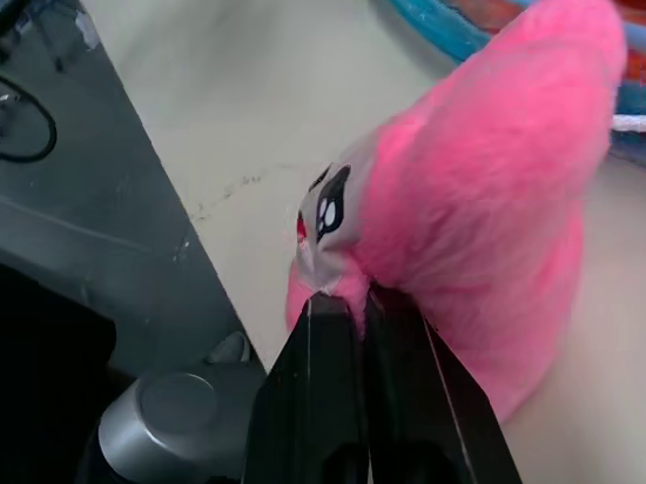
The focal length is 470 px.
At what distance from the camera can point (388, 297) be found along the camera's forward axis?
3.03 inches

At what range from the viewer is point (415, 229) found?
0.231 ft

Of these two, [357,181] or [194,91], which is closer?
[357,181]

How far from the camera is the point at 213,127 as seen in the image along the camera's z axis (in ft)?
0.828

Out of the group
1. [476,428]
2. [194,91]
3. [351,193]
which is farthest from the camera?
[194,91]

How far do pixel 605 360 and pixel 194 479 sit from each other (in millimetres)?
285

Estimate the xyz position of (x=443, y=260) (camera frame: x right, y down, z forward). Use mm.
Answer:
(19, 3, 73)

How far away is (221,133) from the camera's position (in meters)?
0.247

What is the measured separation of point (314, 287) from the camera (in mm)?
97

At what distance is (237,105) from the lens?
252 millimetres

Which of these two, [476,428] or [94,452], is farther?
[94,452]

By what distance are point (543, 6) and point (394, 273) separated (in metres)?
0.050

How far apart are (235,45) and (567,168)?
250 millimetres

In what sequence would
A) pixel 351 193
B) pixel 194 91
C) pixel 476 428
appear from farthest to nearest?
1. pixel 194 91
2. pixel 351 193
3. pixel 476 428

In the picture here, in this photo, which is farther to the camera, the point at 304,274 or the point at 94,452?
the point at 94,452

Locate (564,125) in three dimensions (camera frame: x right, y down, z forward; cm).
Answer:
(3.2, -1.5, 6.0)

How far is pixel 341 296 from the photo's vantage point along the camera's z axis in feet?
0.273

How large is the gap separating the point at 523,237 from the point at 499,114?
0.062ft

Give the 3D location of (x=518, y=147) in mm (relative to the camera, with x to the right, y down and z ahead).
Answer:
(25, -12, 60)

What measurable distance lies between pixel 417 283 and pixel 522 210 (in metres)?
0.023

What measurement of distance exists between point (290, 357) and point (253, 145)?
0.574 ft

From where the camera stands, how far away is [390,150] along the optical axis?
73mm

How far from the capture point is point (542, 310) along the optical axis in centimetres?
9.4
